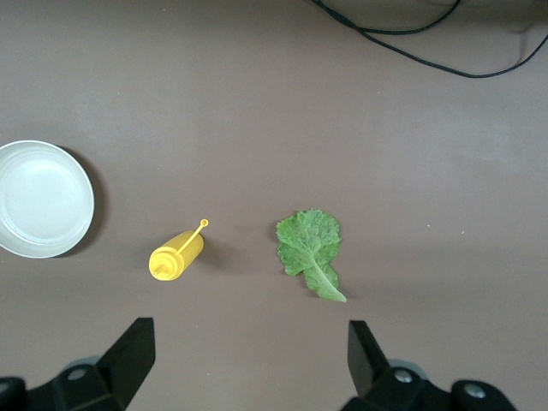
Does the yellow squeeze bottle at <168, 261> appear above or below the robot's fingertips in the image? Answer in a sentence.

The yellow squeeze bottle at <168, 261> appears above the robot's fingertips in the image.

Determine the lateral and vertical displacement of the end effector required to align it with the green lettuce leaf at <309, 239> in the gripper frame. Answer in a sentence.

The in-plane displacement from the gripper axis to the green lettuce leaf at <309, 239> amounts to 7.2 cm to the right and 4.3 cm down.

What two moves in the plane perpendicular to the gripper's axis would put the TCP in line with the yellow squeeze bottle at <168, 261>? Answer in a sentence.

The in-plane displacement from the gripper axis to the yellow squeeze bottle at <168, 261> amounts to 12.9 cm to the left and 4.4 cm down.

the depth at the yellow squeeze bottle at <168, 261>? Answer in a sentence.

The estimated depth of the yellow squeeze bottle at <168, 261> from the camera is 43.6 cm.

